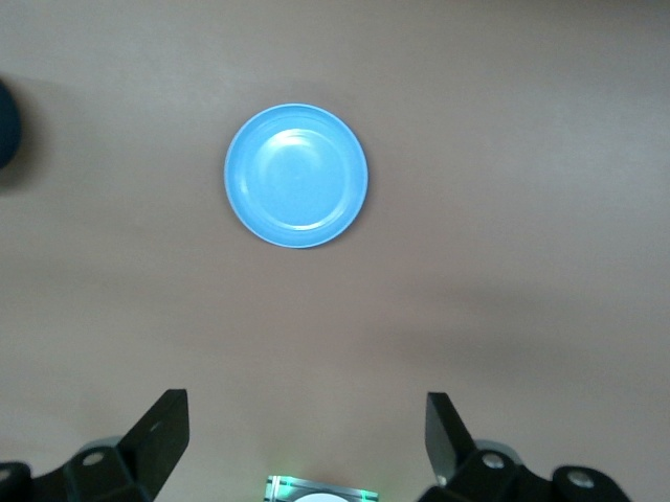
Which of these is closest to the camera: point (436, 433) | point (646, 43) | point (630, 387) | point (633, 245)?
point (436, 433)

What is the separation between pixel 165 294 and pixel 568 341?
62.7 cm

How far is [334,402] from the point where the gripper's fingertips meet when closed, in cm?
52.2

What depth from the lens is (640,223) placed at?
58.0 centimetres

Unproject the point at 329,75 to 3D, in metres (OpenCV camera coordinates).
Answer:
(-0.012, -0.242, 0.553)

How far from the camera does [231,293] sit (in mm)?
623

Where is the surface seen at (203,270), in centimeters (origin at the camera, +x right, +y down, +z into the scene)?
(-20.4, 2.7, 61.7)

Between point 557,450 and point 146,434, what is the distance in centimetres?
72.8

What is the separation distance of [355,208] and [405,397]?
1.035 ft

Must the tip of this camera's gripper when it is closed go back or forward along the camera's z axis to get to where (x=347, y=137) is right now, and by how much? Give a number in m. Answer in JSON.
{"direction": "forward", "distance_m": 0.390}

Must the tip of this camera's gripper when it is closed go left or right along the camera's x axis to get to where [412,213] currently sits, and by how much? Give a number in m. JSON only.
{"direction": "right", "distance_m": 0.120}

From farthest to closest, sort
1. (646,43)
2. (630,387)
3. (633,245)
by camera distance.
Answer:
(630,387) → (633,245) → (646,43)

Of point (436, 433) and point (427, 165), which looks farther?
point (427, 165)

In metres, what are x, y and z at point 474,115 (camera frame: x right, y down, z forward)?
(0.189, -0.190, 0.557)

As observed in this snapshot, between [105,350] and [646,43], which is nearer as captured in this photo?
[646,43]

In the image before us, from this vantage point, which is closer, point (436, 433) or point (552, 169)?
point (436, 433)

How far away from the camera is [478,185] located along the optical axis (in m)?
0.58

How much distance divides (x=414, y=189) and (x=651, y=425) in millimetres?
537

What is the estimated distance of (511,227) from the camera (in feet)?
1.93

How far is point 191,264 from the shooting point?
61.6cm

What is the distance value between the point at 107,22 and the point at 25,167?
24.4cm

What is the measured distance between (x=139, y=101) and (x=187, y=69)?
0.08 m

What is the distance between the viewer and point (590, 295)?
603mm

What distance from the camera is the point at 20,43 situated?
558mm

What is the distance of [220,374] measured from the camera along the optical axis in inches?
25.64

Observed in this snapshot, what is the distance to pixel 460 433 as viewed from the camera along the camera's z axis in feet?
0.39

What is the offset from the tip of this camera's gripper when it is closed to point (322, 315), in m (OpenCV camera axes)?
(-0.012, 0.037, 0.461)
